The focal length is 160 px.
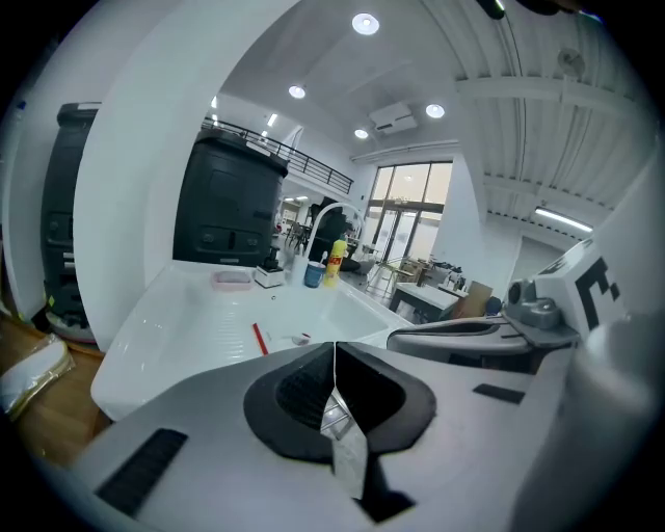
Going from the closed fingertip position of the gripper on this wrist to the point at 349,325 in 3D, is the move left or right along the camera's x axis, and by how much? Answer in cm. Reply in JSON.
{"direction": "right", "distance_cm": 5.3}

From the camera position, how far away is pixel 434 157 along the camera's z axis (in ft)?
13.312

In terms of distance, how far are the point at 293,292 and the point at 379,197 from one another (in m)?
6.381

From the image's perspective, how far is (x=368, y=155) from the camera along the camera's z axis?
5.348 metres

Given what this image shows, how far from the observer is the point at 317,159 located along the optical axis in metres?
5.233

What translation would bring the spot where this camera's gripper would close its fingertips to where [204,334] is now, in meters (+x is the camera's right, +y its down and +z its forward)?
(-0.307, 0.104, 0.175)

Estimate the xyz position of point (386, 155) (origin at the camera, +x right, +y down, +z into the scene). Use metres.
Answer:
(1.975, -4.192, 5.055)

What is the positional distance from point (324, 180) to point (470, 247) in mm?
5464

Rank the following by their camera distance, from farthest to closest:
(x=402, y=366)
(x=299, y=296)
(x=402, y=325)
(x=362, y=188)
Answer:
(x=362, y=188)
(x=299, y=296)
(x=402, y=325)
(x=402, y=366)

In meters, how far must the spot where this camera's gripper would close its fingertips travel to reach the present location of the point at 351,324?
0.499

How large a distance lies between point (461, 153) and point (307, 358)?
20.561ft

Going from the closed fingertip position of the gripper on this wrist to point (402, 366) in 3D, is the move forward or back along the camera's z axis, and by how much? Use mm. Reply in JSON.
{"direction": "back", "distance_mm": 46}

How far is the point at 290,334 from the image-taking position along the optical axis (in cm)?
50.3

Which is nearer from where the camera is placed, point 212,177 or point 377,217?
point 212,177

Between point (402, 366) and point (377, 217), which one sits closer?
point (402, 366)

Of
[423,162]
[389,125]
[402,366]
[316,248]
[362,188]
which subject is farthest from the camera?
[362,188]

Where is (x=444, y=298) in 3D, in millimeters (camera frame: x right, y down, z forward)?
(921, 274, 1139)

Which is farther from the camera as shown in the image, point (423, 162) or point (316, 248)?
point (423, 162)

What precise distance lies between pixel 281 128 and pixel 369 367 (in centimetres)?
665.2

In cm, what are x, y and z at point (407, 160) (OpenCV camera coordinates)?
(273.0, -389.5, 483.3)

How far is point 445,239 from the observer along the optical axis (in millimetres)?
3938

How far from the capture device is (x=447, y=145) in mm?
3423

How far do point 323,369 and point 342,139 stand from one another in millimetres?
7226

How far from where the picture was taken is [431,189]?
14.583ft

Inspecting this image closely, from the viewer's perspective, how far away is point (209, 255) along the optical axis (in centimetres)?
62.0

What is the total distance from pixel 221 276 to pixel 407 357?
49.5 cm

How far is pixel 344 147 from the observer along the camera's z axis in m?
5.541
